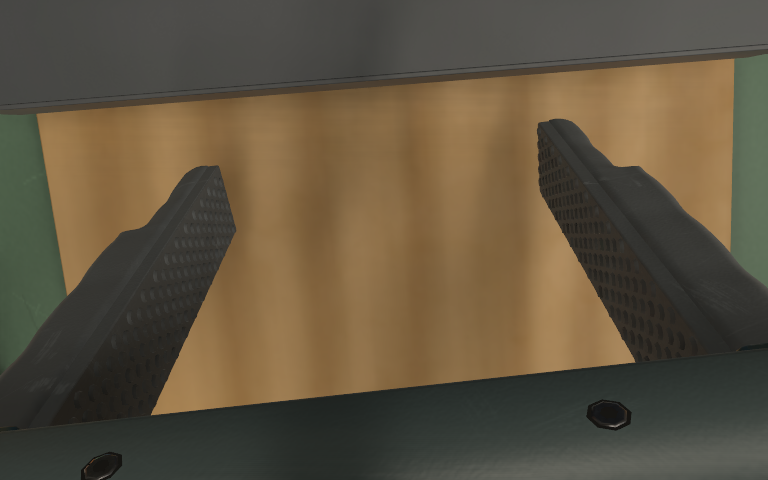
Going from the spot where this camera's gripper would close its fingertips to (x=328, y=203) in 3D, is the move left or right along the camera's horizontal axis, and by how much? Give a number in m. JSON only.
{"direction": "left", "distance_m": 0.024}

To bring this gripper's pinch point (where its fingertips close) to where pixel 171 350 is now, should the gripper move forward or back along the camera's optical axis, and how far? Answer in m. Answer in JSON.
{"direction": "back", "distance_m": 0.057}

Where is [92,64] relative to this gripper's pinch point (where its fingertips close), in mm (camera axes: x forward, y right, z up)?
(4, -96, 38)

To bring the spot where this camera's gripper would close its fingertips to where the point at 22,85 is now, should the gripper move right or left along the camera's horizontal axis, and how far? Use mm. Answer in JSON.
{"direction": "left", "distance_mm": 120}

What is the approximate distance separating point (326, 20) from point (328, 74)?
0.02 meters

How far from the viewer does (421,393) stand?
7.8cm

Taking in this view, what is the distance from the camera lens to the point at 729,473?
0.06 meters

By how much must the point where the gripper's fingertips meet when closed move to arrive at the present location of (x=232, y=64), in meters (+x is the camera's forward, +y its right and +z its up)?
(0.003, -0.049, 0.038)

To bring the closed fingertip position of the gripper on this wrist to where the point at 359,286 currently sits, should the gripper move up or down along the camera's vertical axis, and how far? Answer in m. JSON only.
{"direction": "down", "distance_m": 0.041}

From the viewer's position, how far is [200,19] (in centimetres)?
20.8

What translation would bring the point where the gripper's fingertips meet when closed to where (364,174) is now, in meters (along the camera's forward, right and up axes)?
(0.072, -0.008, 0.009)

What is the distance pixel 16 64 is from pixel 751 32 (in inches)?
9.49

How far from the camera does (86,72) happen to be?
0.21 meters

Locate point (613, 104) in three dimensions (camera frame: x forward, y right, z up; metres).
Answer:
(0.272, 0.098, 0.058)

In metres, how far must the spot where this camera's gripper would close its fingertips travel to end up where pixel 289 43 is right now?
0.05

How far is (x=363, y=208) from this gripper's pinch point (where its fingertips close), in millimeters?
75

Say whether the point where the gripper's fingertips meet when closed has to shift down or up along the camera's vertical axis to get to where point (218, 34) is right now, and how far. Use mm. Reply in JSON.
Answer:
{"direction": "up", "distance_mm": 47}

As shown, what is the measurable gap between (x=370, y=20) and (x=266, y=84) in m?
0.04

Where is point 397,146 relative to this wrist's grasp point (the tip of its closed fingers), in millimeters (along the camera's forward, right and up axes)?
(69, 7, 20)

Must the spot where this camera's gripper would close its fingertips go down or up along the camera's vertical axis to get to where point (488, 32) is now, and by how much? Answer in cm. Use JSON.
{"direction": "up", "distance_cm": 4.7}
